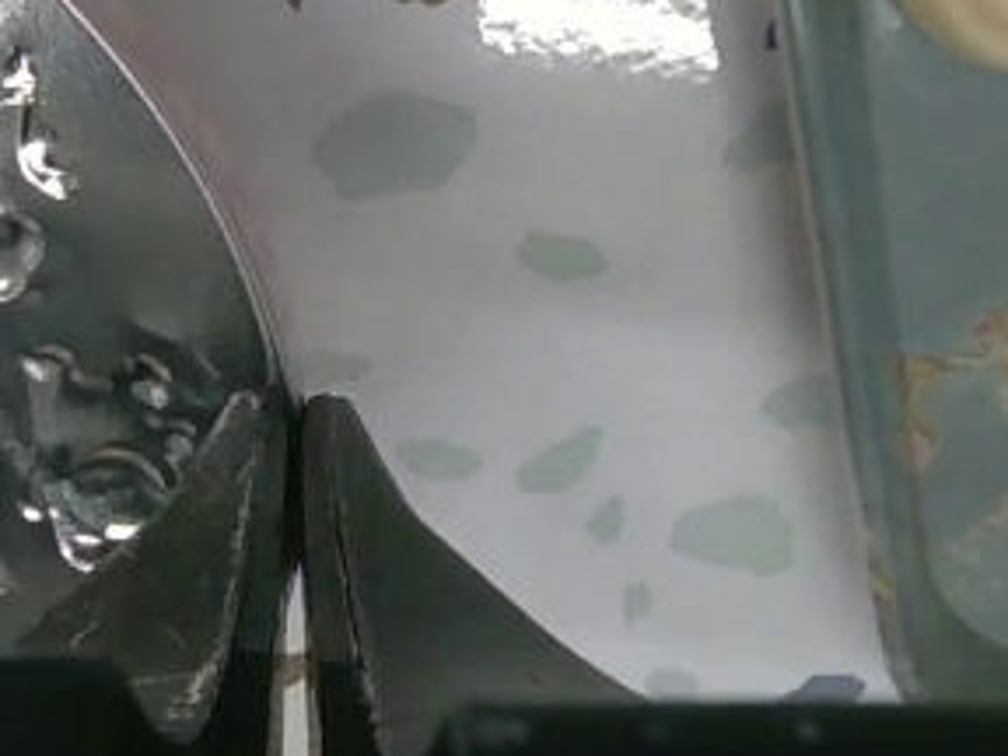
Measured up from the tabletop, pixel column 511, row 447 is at 0.0 centimeters.
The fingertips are 3.4 centimeters off the tabletop.
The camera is 15.4 centimeters above the tabletop.
